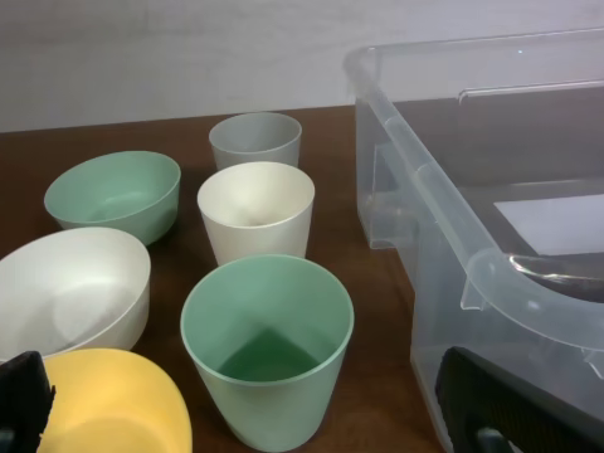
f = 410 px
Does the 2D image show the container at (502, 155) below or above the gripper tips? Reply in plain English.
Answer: The container at (502, 155) appears above the gripper tips in the 2D image.
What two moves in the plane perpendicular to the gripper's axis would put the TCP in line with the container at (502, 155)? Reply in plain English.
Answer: In the tool frame, pointing the fingers straight at the container at (502, 155) calls for a shift of 225 millimeters to the right and 28 millimeters down.
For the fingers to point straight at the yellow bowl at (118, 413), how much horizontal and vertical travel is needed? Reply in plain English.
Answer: You'd go 74 millimeters to the left and 126 millimeters down.
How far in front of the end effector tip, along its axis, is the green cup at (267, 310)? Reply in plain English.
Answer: Around 117 millimeters to go.
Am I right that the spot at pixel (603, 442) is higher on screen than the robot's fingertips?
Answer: No.
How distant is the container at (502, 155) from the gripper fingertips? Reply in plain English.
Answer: Something like 360 millimeters.
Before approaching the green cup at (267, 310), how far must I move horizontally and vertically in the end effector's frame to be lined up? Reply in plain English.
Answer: Aligning the claw with the green cup at (267, 310) in the end effector's frame takes 11 millimeters to the right and 72 millimeters down.
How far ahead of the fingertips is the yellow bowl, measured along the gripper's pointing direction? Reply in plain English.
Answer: Around 91 millimeters to go.
